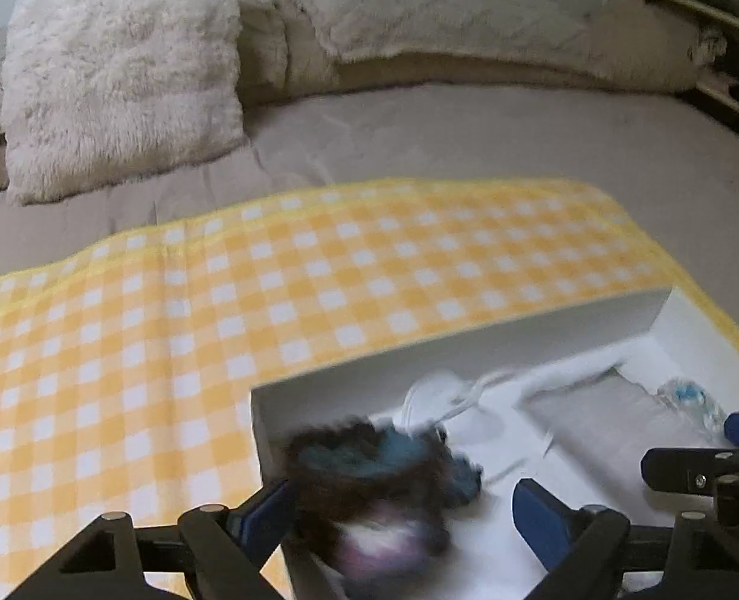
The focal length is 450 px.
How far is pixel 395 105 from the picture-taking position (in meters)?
0.692

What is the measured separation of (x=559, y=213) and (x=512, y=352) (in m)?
0.253

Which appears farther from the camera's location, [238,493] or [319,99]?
[319,99]

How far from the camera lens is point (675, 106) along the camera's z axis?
3.153 feet

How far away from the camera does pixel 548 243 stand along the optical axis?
0.410 m

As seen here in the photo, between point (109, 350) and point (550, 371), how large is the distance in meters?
0.318

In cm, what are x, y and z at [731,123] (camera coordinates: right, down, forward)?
(101.1, -57.9, 92.2)

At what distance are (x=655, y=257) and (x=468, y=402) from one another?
309 mm

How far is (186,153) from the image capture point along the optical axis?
50.8cm

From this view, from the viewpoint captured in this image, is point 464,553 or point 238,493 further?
point 238,493

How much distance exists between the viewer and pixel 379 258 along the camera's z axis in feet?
1.224

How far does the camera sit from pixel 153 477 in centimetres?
22.6

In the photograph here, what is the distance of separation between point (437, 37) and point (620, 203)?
46.7 centimetres

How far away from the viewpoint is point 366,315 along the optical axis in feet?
1.065

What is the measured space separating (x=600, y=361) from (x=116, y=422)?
0.336 m

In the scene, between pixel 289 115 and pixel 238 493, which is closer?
pixel 238 493

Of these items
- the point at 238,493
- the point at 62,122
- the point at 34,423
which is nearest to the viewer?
the point at 238,493

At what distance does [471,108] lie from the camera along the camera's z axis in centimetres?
69.9

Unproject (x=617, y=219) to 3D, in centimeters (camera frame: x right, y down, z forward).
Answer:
(27.9, -10.3, 45.8)

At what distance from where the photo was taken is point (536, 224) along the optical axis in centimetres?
43.3

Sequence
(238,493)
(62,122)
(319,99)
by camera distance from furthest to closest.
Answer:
(319,99) > (62,122) > (238,493)

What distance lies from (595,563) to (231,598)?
0.216 feet

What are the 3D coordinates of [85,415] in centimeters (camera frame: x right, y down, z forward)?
(-19.5, 6.8, 25.6)
